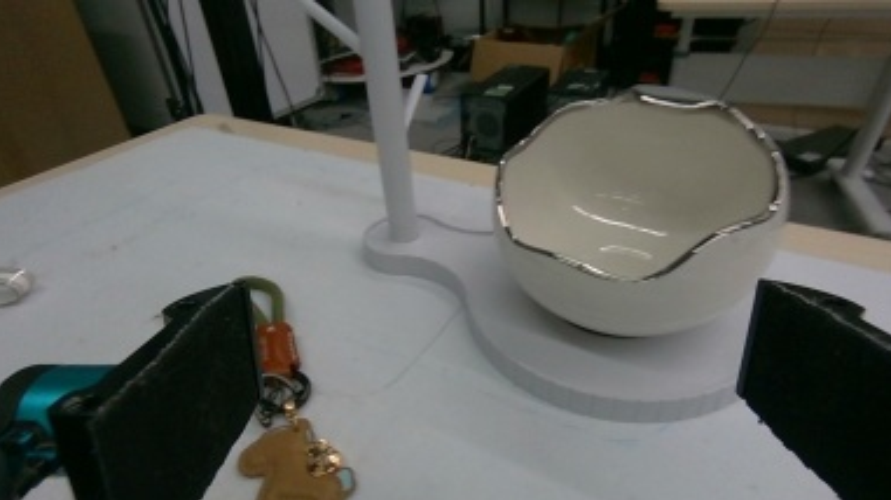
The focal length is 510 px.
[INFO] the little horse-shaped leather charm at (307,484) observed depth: 215 millimeters
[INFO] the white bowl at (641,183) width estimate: 124 millimeters
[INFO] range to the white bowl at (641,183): 288 millimeters
